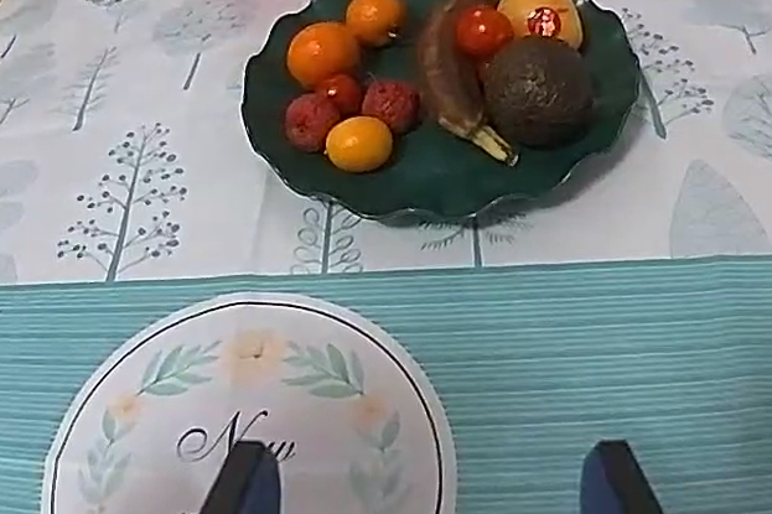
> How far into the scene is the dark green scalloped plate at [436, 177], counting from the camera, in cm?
Roughly 42.2cm.
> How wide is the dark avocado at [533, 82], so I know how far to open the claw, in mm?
Roughly 58mm.
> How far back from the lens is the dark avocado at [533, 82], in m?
Roughly 0.385m.
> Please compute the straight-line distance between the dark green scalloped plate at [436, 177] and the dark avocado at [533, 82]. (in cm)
Roughly 7.8cm.
